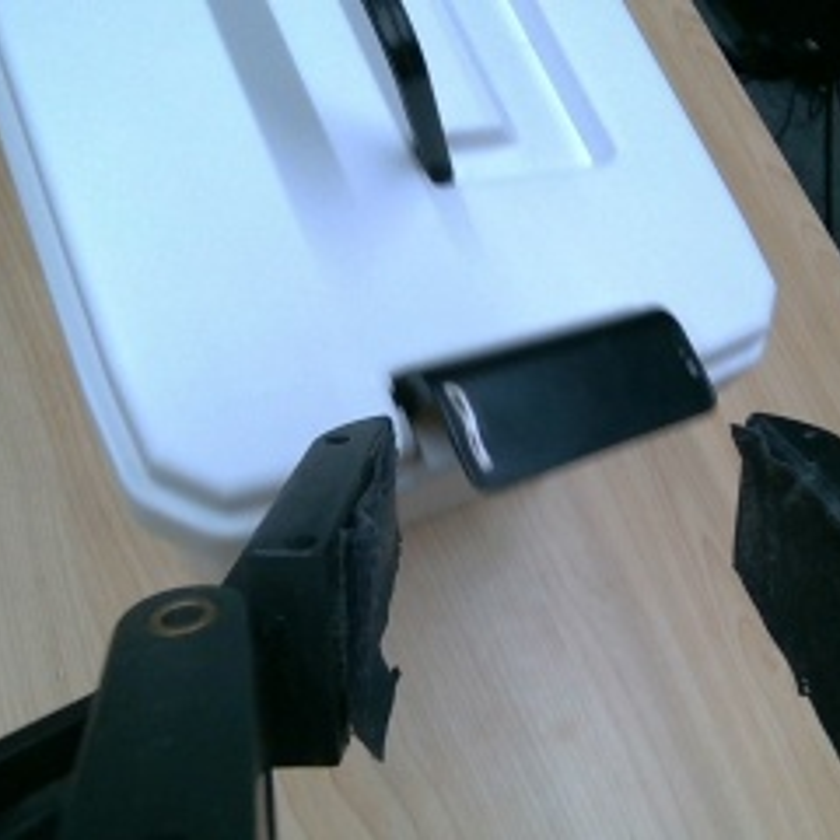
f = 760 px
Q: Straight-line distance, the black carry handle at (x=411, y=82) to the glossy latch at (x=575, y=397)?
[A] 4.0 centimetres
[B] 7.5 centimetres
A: B
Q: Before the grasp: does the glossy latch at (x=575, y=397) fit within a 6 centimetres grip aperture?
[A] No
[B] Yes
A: B
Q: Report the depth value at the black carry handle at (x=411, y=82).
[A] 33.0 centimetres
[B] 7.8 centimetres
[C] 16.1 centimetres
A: C
